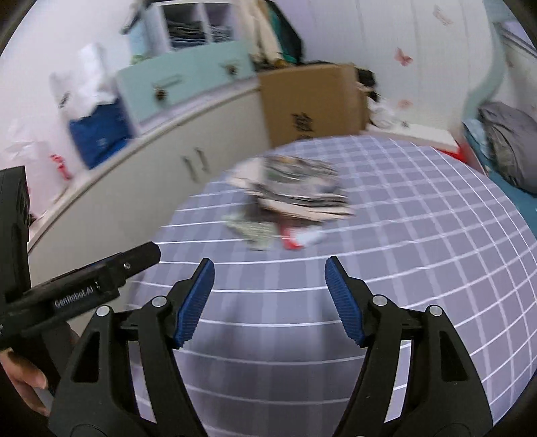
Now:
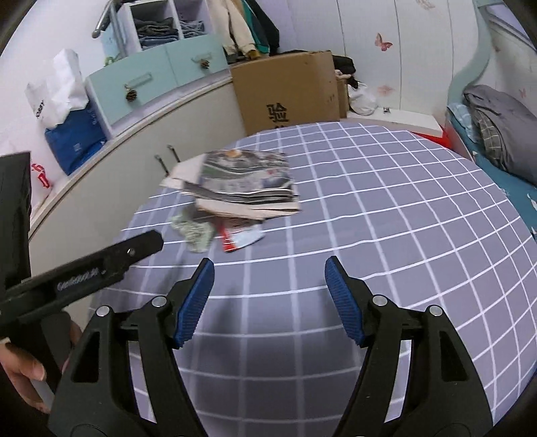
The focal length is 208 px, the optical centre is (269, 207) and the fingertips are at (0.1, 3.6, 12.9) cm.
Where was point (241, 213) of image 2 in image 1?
[304, 214]
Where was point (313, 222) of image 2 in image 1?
[363, 225]
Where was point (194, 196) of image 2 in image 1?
[258, 196]
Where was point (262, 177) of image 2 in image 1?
[318, 183]
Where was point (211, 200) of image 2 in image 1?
[274, 200]
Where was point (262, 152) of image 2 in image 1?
[312, 160]
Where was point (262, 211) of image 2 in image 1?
[320, 214]
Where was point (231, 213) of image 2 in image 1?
[296, 214]
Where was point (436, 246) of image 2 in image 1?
[462, 248]
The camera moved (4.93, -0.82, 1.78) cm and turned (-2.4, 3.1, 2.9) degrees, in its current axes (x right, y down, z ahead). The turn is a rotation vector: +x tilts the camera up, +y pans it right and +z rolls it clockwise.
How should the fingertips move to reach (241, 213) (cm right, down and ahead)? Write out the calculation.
In image 1: (304, 214)
Lens distortion: small
With the camera's turn undone = (304, 214) rotated by (2.4, -3.1, -2.9) degrees = (293, 204)
Shift in x = 293 − 241 = 52 px
Pixels from centre = 293 − 269 = 24 px
Depth = (focal length × move right − pixels from centre × move ahead) / shift = (208 × 4.93 − 24 × 1.78) / 52 = (1025.44 − 42.72) / 52 = 982.72 / 52 = 18.9 cm
Right of the camera = (x − centre x) × depth / focal length = (241 − 269) × 18.9 / 208 = -2.5 cm
Down from the camera = (y − centre y) × depth / focal length = (213 − 207) × 18.9 / 208 = 0.5 cm
Offset = (right, down, depth) − fingertips = (-2.5, 0.5, 18.9) − (0.1, 3.6, 12.9) = (-2.6, -3.1, 6.0) cm
Between the fingers? no
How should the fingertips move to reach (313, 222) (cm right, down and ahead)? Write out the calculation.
In image 1: (363, 225)
Lens distortion: too large to triangulate
Depth ≈ 19.4 cm
Right of the camera = (x − centre x) × depth / focal length = (313 − 269) × 19.4 / 208 = 4.1 cm
Down from the camera = (y − centre y) × depth / focal length = (222 − 207) × 19.4 / 208 = 1.4 cm
Offset = (right, down, depth) − fingertips = (4.1, 1.4, 19.4) − (0.1, 3.6, 12.9) = (4.0, -2.2, 6.5) cm
Between the fingers? no
